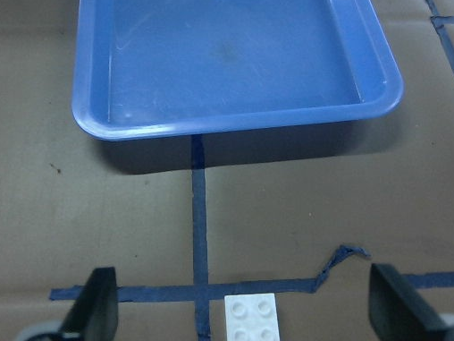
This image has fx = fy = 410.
Query: In the wrist-mounted camera's picture, how far above or below the tool's aim does the blue tray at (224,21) appear? A rough figure will do. Tell me briefly.
Result: Roughly 138 millimetres up.
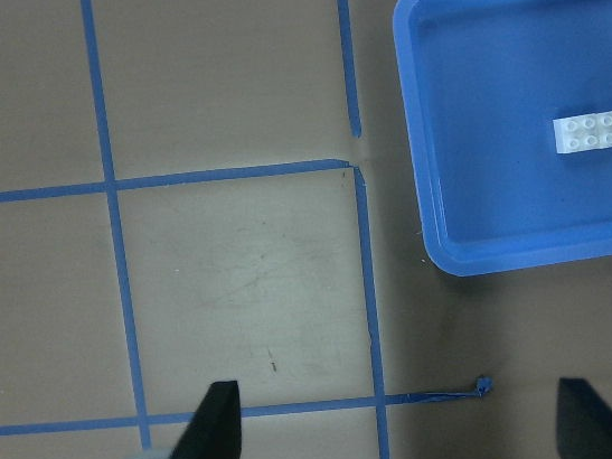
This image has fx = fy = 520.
Query: In the wrist-mounted camera's picture, how far above or below the tool's aim does the blue tray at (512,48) appear? A rough figure will do. Tell me briefly.
Result: Roughly 163 millimetres up.
